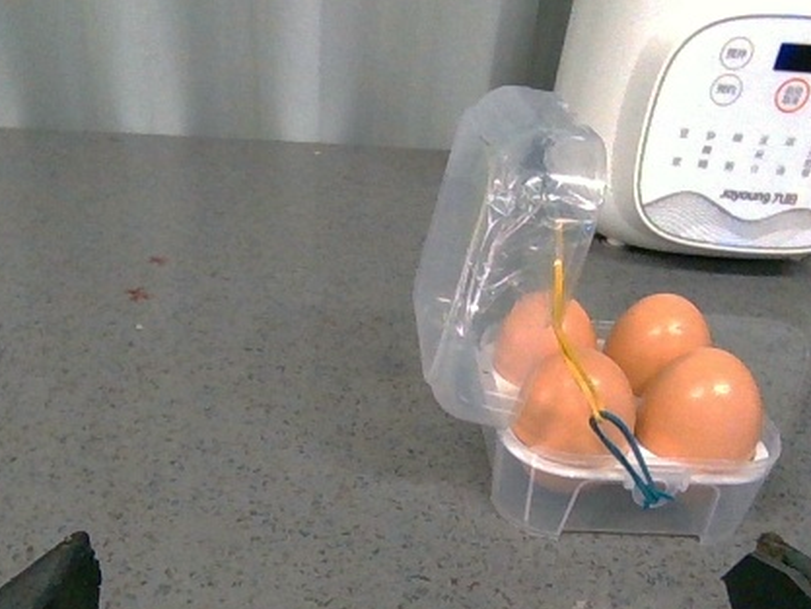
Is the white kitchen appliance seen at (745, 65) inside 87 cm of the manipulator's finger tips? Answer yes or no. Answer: Yes
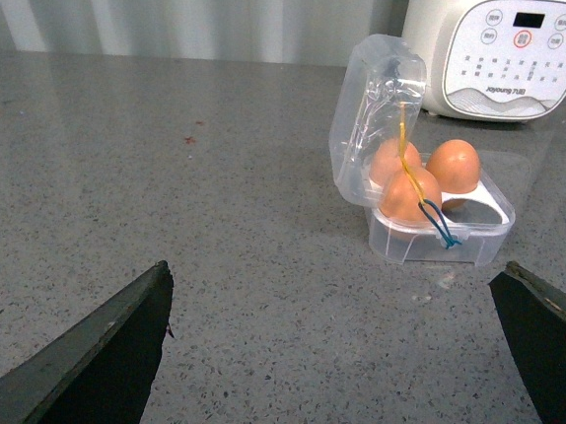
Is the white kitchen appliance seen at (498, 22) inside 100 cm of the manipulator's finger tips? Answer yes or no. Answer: Yes
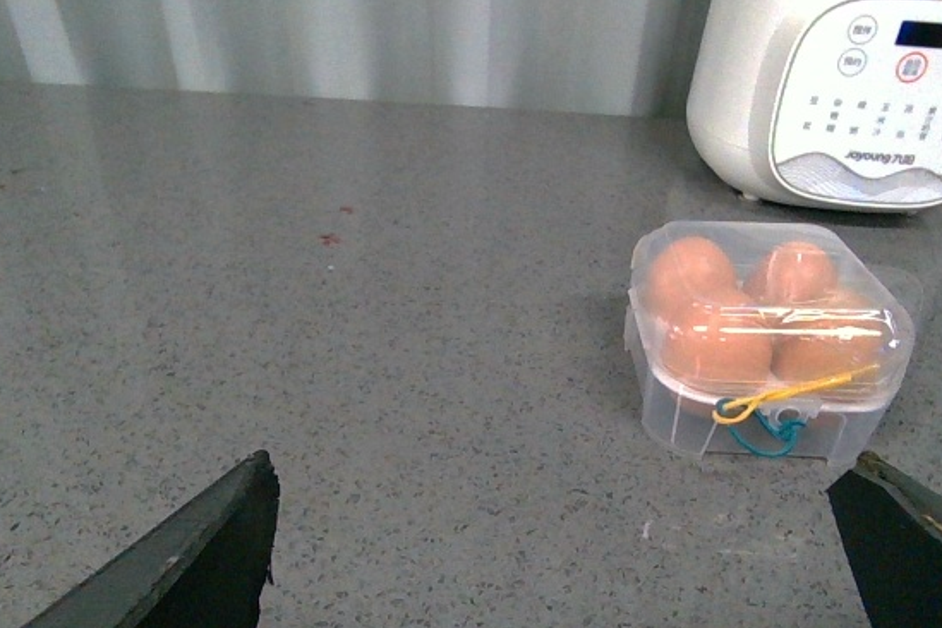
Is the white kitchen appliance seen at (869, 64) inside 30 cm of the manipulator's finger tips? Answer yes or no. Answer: No
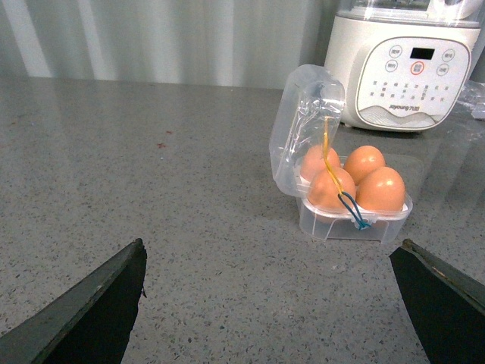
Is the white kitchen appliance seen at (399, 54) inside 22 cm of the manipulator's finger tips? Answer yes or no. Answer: No
